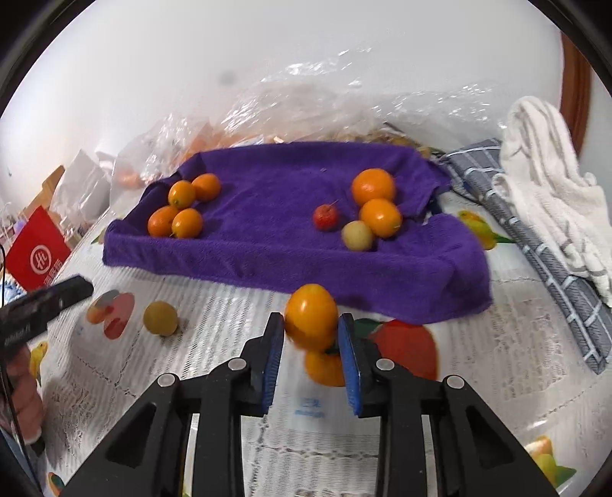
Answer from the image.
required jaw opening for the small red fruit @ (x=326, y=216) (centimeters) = 2.3
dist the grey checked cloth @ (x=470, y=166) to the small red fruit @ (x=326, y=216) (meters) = 0.201
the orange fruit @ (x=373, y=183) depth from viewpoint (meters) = 0.201
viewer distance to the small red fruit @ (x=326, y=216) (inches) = 7.7
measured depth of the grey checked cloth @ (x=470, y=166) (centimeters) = 22.4
